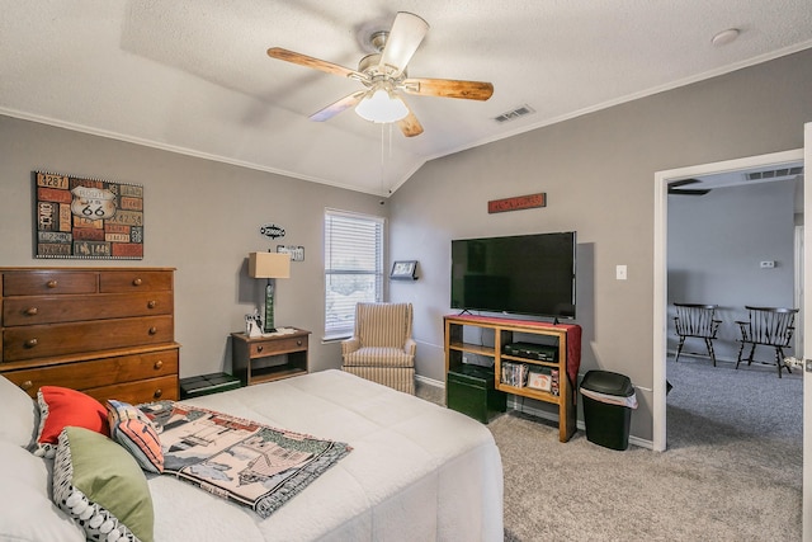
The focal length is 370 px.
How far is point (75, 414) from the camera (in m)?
1.357
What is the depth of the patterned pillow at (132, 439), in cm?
127.4
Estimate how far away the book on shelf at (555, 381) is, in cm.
303.5
